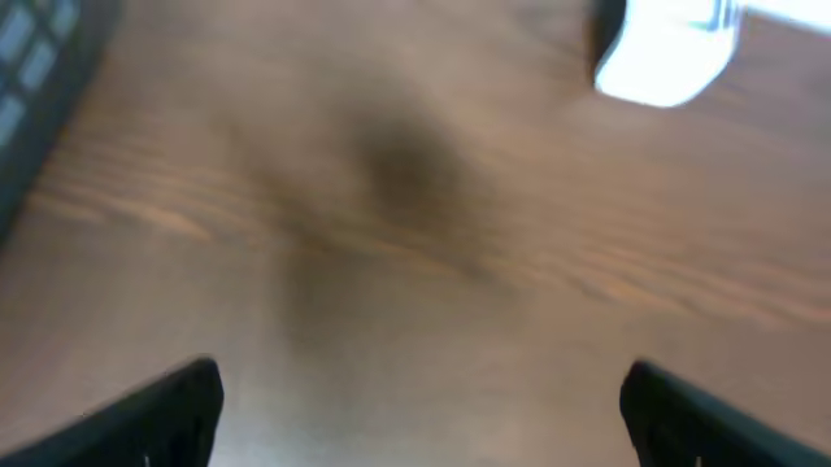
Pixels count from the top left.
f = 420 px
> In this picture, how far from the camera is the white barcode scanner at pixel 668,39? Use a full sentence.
The camera's distance to the white barcode scanner at pixel 668,39 comes out to 32.3 cm.
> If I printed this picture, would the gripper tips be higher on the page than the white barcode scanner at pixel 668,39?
No.
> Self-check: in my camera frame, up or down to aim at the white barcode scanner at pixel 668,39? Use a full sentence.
In the wrist camera image, pointing straight at the white barcode scanner at pixel 668,39 requires the gripper to move up.
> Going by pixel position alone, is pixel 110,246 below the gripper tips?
No.
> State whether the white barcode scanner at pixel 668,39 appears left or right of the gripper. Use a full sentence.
To line up with the white barcode scanner at pixel 668,39, the gripper must shift right.
